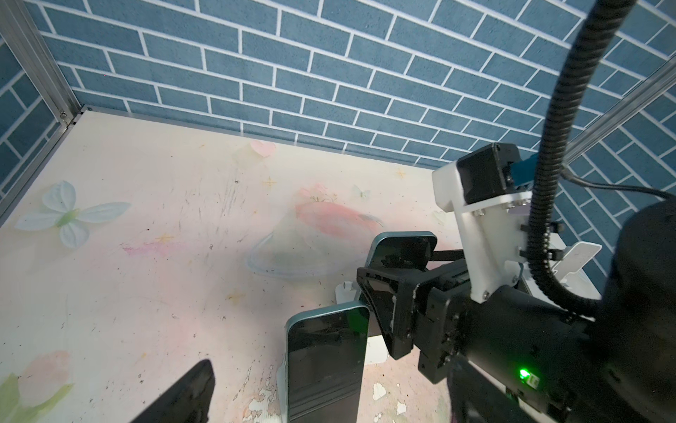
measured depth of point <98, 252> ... 310 millimetres.
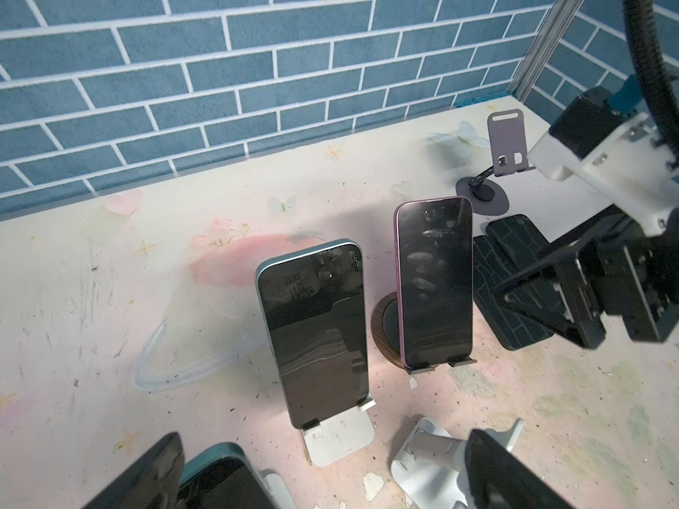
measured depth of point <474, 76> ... 611 millimetres.
